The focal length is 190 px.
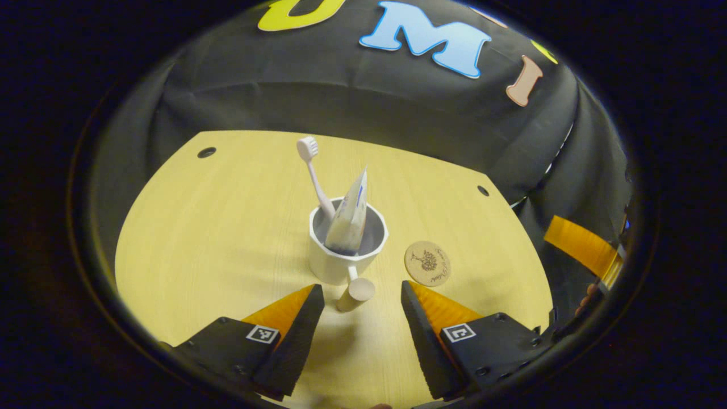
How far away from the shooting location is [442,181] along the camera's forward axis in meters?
0.502

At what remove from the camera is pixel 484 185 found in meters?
0.596

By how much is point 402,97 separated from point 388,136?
0.155 m

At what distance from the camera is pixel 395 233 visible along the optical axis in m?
0.323

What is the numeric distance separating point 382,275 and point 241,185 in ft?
1.063

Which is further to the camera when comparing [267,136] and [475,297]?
[267,136]

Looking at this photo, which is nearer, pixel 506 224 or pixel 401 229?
pixel 401 229

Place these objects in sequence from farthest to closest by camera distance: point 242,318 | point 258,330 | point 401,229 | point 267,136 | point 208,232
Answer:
point 267,136
point 401,229
point 208,232
point 242,318
point 258,330

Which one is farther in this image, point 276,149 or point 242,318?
point 276,149

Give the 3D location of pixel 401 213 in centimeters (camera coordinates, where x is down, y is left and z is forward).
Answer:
(0.9, -7.8, 36.4)

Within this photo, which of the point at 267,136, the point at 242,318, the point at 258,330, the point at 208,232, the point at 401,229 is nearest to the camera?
the point at 258,330

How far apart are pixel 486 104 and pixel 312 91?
0.566 metres

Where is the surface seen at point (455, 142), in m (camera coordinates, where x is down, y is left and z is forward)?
(-0.272, -0.323, 0.542)

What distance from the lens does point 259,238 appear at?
0.795ft

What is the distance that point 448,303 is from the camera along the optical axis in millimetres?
98

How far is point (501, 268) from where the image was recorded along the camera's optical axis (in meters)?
0.321

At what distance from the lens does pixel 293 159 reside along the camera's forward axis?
39.9 centimetres

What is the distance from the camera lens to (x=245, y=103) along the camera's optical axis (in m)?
0.378

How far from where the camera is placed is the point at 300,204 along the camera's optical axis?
31.0cm

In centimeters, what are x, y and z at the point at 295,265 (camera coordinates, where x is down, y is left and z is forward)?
(8.8, 9.5, 23.2)

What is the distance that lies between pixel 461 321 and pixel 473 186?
0.610 metres

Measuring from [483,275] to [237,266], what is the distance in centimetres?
44.8

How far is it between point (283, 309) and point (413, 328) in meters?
0.086
